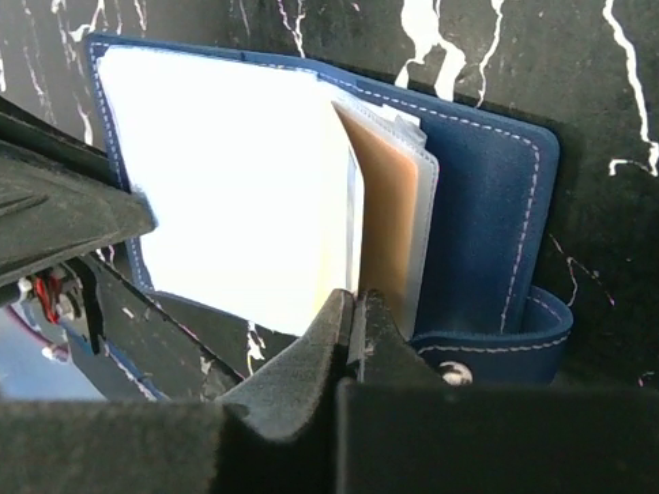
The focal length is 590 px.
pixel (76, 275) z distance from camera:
0.382m
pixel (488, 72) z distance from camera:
0.134m
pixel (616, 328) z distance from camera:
0.132m
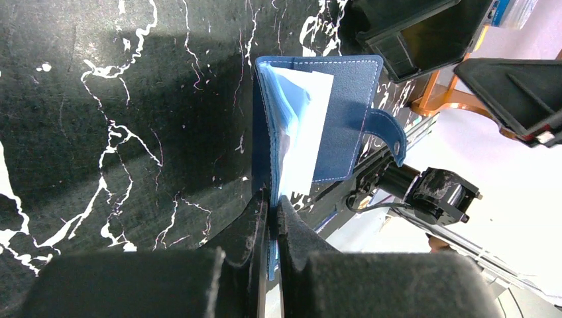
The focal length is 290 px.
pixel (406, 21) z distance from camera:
0.212m
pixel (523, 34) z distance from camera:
0.522m
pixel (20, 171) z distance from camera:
0.117m
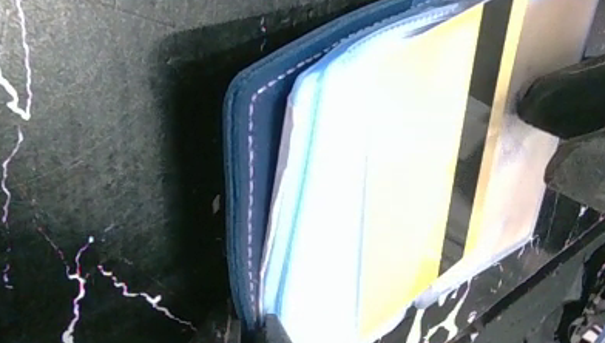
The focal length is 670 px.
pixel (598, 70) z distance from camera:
0.189m
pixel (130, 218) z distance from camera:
0.117m
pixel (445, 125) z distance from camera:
0.169m
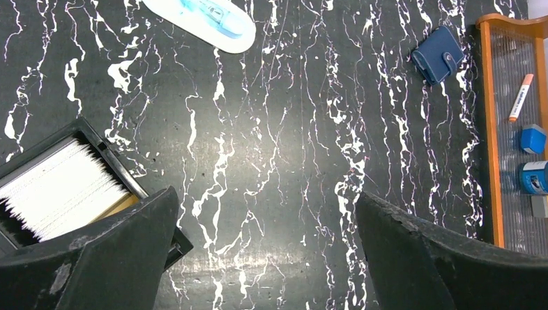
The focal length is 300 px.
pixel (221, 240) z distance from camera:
0.395m
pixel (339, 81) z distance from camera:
0.490m
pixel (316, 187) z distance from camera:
0.454m
